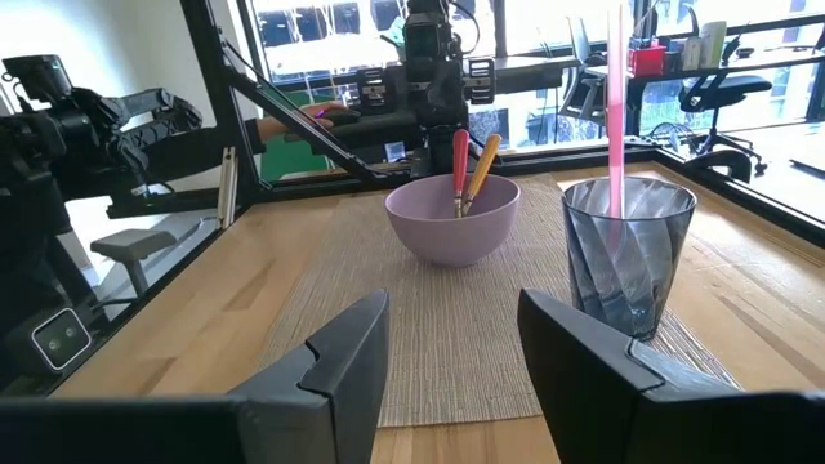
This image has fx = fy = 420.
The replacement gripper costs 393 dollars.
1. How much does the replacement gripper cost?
393 dollars
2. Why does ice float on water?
Ice floats because it is less dense than liquid water.
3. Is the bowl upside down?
No, the bowl is sitting upright.
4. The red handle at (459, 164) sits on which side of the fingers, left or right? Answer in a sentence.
For the red handle at (459, 164), it's right.
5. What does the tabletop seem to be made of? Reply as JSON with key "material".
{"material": "wood"}
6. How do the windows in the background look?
They look very bright and overexposed.
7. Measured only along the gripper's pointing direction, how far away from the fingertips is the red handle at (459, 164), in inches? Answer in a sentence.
It's 16.6in.
